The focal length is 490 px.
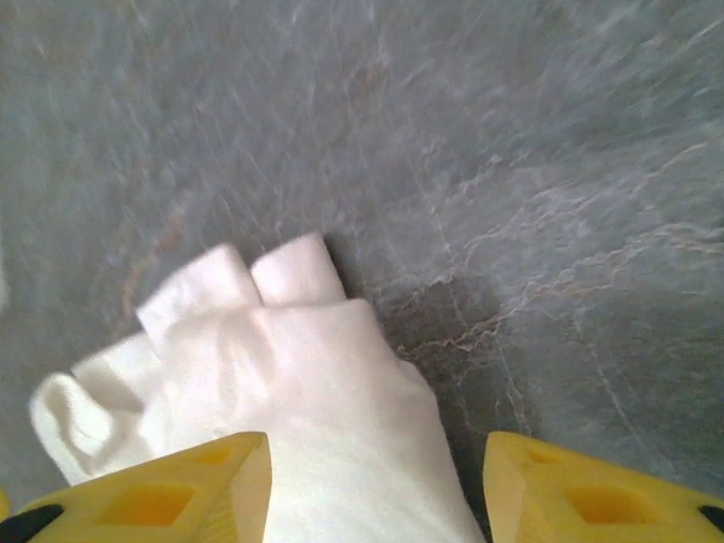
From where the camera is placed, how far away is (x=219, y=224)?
8.04 inches

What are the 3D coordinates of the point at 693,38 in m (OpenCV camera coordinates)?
(0.065, -0.046, 0.092)

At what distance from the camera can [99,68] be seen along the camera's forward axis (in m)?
0.268

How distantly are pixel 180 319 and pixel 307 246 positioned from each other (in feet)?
0.197

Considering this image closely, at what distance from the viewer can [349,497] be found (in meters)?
0.126

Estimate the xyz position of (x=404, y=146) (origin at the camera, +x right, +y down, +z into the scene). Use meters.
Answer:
(0.012, -0.036, 0.140)

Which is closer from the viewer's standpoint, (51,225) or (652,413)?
(652,413)

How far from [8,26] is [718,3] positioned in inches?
17.43

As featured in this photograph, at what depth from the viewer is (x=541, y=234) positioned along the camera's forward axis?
0.378 ft

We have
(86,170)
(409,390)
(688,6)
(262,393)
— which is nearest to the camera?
(688,6)

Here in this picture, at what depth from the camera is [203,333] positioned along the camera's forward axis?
0.162m

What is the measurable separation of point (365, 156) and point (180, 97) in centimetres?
11.4

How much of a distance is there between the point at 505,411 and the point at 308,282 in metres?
0.071

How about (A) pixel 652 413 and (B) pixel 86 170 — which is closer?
(A) pixel 652 413

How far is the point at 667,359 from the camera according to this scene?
10.0 cm

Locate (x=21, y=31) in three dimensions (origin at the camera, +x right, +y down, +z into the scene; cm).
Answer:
(-23.8, -16.8, 34.3)

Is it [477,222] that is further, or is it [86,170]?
[86,170]

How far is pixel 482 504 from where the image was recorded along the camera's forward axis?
133 mm

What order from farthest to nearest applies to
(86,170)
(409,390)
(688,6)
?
(86,170)
(409,390)
(688,6)

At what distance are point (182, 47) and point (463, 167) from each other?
152 mm

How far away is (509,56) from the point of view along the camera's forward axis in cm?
11.7

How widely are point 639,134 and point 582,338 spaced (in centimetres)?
4.7

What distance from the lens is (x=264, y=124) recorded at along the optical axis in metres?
0.180
